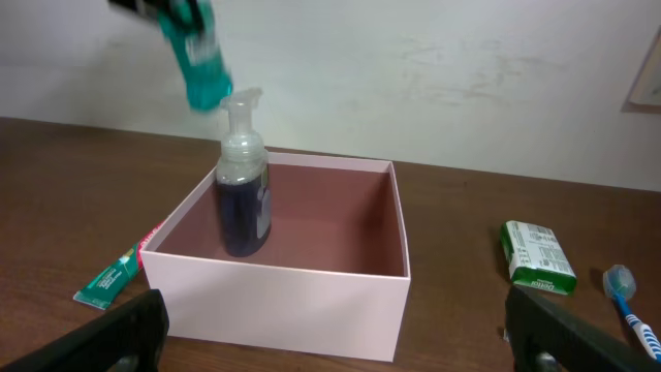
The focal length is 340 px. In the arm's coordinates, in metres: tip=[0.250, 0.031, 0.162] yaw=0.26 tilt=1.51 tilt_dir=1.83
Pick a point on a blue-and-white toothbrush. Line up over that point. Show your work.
Blue-and-white toothbrush: at (618, 278)
Going straight down, the gripper lands: below the image
Offset right in the image: about 0.300 m
Offset up in the image: about 0.187 m
Image right, in the arm's axes = (cos(yaw), sin(yaw)) = (cos(0.26), sin(0.26)) = (0.966, 0.257)
Image up, in the arm's axes = (-sin(yaw), cos(yaw)) = (-0.257, 0.966)
Move = offset right * image right + offset up * image up = 0.300 * (0.966, 0.257) + 0.187 * (-0.257, 0.966) = (0.242, 0.258) m
Target = tip + move = (0.250, 0.031) + (0.242, 0.258) = (0.492, 0.289) m
Distance to move = sqrt(0.242^2 + 0.258^2) = 0.354 m
Lined up already (within 0.02 m)? 0.354 >= 0.02, so no
